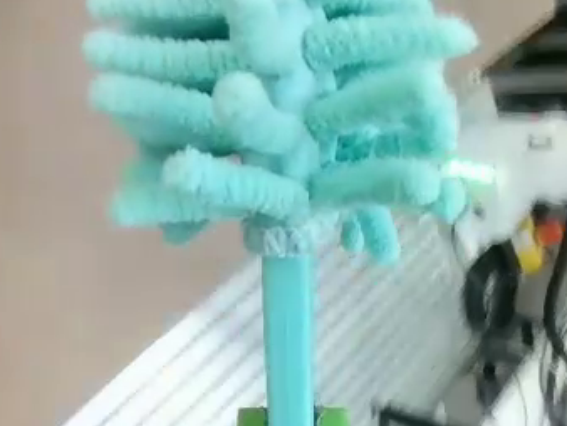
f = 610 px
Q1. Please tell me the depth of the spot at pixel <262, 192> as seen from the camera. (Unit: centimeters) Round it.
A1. Roughly 10 cm.

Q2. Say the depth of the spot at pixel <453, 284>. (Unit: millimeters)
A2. Roughly 942 mm.

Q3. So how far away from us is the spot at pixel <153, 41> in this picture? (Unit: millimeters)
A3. Roughly 100 mm.

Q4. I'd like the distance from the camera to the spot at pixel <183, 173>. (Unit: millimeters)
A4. Roughly 93 mm.

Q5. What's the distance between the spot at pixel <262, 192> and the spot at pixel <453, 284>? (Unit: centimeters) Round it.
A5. Roughly 89 cm.

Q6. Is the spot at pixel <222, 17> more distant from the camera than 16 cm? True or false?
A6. False.

